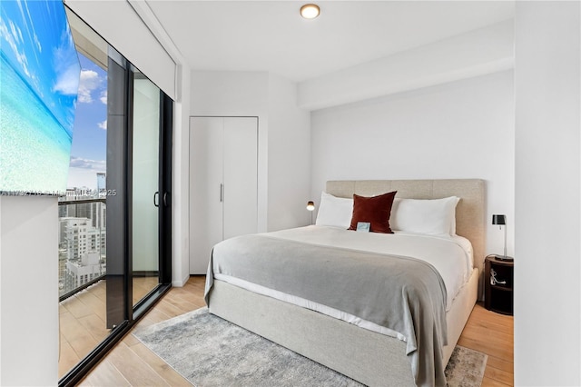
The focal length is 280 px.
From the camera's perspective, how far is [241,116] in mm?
3725

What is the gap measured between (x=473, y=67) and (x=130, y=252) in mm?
3560

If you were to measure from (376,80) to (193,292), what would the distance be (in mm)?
3200

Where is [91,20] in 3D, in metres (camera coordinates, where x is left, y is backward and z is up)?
(1.21, -1.73, 1.05)

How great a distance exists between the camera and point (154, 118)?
10.4 feet

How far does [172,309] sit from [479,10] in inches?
150

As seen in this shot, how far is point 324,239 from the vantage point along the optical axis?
97.8 inches

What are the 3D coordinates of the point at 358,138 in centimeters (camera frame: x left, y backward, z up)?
(-93, -393, 76)

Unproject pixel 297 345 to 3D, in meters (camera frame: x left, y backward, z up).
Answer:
(-0.05, -1.94, -1.04)

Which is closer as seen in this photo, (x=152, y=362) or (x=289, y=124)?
(x=152, y=362)

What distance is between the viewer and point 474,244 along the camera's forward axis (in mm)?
2961

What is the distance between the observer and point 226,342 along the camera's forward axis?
2.11 metres

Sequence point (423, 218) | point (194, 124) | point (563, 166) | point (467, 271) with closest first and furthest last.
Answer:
point (563, 166)
point (467, 271)
point (423, 218)
point (194, 124)

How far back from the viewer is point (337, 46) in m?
3.05

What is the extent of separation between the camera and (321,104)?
4.04 m

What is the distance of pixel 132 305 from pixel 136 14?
8.02 ft

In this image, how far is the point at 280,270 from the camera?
2033mm

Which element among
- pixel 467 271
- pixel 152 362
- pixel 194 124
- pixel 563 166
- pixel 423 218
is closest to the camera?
pixel 563 166

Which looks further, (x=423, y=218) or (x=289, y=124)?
(x=289, y=124)

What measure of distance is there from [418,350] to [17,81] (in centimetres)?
191

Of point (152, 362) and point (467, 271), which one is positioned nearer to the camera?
point (152, 362)

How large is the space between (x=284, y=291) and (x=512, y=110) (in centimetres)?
280

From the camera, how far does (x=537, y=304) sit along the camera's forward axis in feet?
1.54
